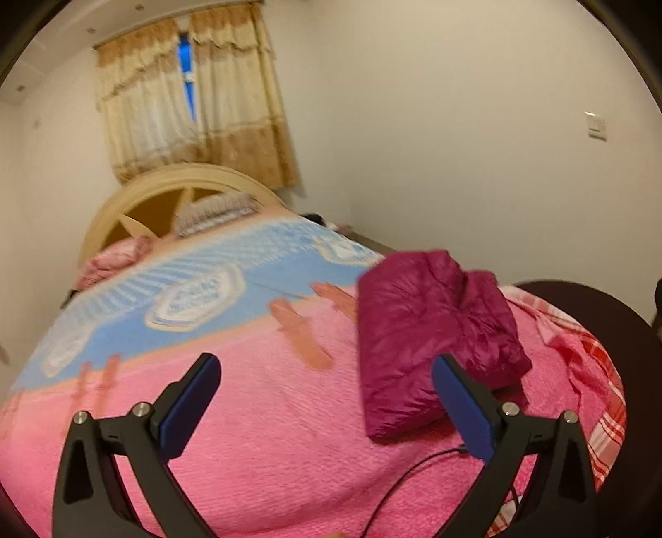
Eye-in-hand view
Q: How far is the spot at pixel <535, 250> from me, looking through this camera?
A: 90.5 centimetres
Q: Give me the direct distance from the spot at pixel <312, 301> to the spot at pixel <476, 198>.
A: 114.3 centimetres
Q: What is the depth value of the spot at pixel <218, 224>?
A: 144.2 centimetres
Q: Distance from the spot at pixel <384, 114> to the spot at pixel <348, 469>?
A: 181.8 centimetres
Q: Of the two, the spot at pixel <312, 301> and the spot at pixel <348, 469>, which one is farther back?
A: the spot at pixel <312, 301>
